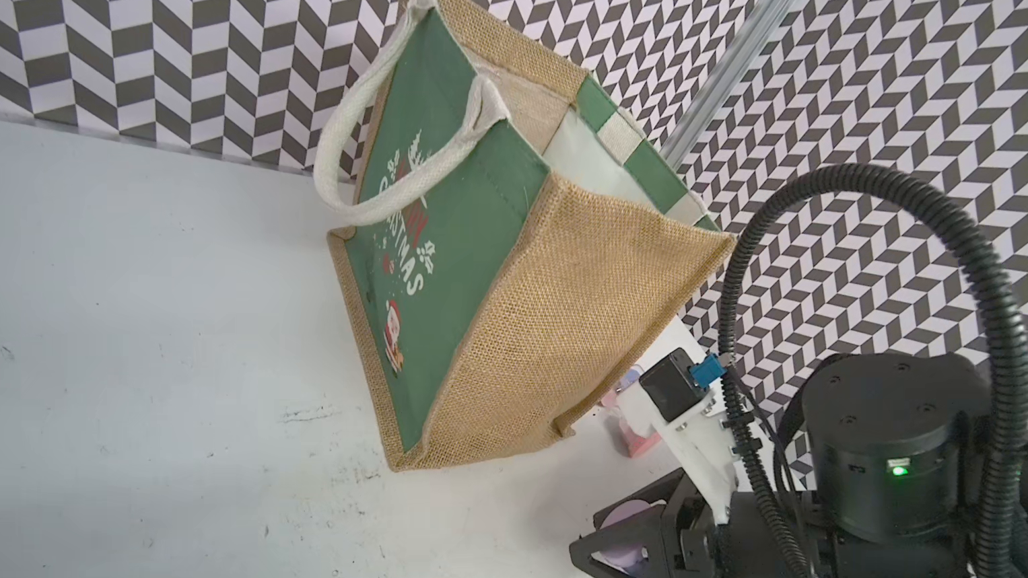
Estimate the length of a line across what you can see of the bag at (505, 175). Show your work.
Actual size: about 31.0 cm
Endpoints: (357, 345), (591, 78)
Apparent size = sqrt((591 - 357)^2 + (345 - 78)^2) = 355 px
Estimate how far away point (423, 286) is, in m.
0.302
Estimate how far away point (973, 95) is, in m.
0.527
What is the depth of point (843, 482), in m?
0.193
